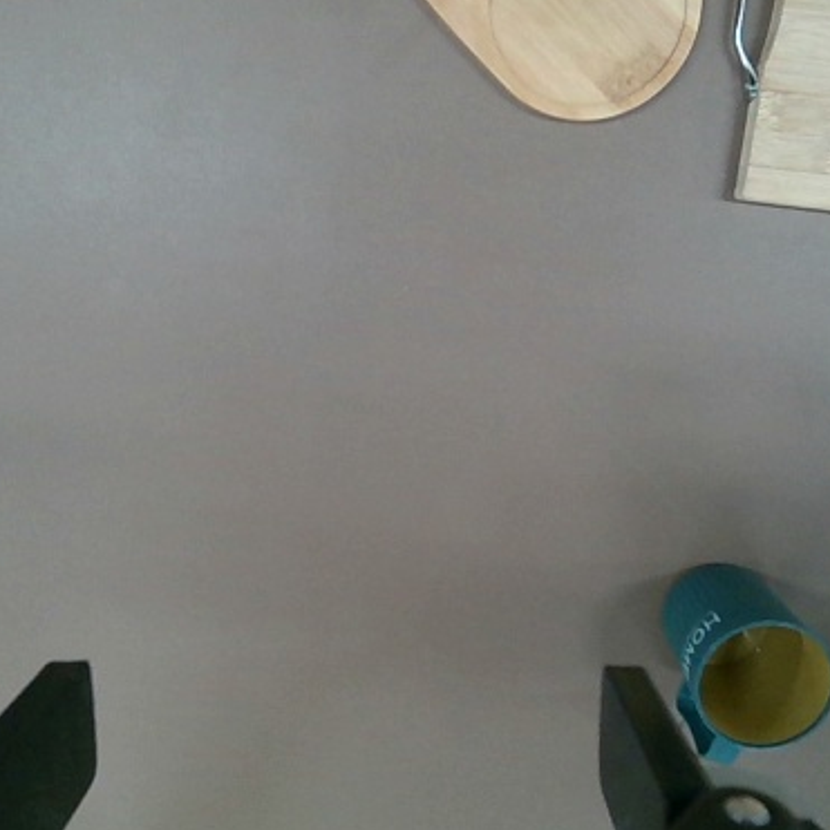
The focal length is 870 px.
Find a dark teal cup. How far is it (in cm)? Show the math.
Location: (759, 670)
Edge pixels: (718, 564), (776, 745)
Apparent size = √((776 − 718)² + (745 − 564)²) = 190 px
True size ≈ 11.5 cm
Depth = focal length × true size ÷ apparent size = 870 × 11.5 ÷ 190 = 52.7 cm
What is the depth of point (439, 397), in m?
0.58
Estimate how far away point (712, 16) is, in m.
0.53
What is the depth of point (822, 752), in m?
0.61
